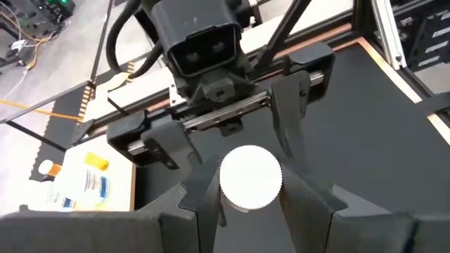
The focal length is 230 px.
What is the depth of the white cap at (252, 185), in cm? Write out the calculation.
Real size ~ 2.5 cm
Opposite edges: (244, 145), (257, 208)
Size in the image = sqrt((257 - 244)**2 + (208 - 145)**2) = 64 px
Depth = focal length * real size / size in the image = 230 * 2.5 / 64 = 9.0 cm
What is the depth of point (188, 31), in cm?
12.7
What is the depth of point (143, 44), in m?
2.454
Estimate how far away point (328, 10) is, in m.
0.527
